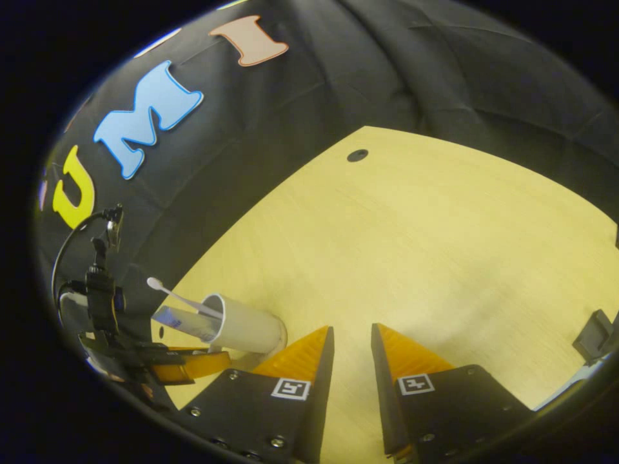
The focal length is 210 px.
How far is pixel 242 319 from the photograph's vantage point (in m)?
0.222

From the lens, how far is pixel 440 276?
221 mm

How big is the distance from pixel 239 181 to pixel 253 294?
36.8 cm

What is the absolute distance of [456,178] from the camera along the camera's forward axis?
30.0 cm

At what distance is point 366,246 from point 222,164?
17.72 inches

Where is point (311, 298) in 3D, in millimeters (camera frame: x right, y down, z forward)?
(2, 109, 296)

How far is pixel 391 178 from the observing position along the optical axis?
1.255 ft

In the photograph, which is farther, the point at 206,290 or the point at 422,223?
the point at 206,290

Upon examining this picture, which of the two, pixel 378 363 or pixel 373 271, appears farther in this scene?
pixel 373 271

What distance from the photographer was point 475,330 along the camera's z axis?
0.154 m

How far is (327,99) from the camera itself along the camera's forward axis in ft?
1.698

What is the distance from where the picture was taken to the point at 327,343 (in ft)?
0.386

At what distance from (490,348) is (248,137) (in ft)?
2.213

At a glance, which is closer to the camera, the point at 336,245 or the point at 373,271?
the point at 373,271

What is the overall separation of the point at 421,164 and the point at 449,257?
24.4 cm

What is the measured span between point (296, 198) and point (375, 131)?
35.3 centimetres

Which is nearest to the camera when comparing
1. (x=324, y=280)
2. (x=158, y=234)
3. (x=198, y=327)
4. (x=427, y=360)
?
(x=427, y=360)

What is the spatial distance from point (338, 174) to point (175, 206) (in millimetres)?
458

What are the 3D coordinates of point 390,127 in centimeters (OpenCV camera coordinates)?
(26.8, -43.3, 63.4)

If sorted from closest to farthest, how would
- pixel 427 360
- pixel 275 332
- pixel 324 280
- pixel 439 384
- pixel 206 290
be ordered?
pixel 439 384 < pixel 427 360 < pixel 275 332 < pixel 324 280 < pixel 206 290

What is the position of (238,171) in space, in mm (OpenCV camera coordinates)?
(-201, -192, 549)

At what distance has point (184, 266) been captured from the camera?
0.612m

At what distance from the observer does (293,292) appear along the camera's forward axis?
320 millimetres
